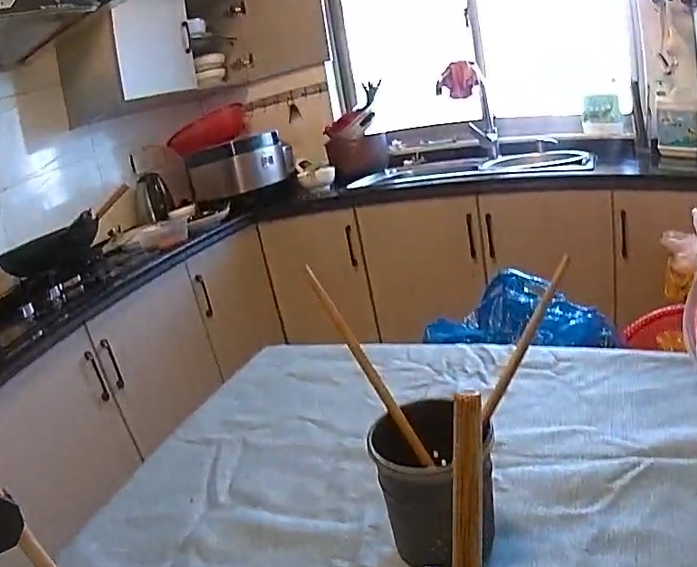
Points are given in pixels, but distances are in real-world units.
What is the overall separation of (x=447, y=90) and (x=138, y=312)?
117.0 cm

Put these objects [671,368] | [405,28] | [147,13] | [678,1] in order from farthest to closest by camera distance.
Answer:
[405,28], [147,13], [678,1], [671,368]

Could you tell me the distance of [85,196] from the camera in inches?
72.13

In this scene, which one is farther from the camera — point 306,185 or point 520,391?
point 306,185

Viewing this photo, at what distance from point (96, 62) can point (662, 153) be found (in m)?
1.850

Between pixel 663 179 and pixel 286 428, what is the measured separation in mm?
1206

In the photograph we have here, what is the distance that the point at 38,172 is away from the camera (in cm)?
164.6

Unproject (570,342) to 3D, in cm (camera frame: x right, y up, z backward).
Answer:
(33.0, -8.1, -78.2)

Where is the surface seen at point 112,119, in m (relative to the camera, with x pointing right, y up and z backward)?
(-0.903, 0.670, -1.935)

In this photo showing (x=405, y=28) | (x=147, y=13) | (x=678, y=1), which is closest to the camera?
(x=678, y=1)

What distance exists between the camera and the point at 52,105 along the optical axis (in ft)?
5.529

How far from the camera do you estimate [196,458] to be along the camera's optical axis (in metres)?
0.567

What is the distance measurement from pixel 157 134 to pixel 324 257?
976 mm

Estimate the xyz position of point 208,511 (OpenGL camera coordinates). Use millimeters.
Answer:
(-136, -201, -475)

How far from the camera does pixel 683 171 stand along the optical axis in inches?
51.49

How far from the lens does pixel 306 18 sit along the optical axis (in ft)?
6.840

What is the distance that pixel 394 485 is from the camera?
33.0 centimetres

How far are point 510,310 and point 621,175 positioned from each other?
636 millimetres

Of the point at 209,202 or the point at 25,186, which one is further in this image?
the point at 209,202

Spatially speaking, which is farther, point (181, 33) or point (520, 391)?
point (181, 33)

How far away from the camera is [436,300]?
1667 mm

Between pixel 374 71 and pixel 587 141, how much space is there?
88.5 centimetres

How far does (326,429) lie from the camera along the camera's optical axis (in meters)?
0.566
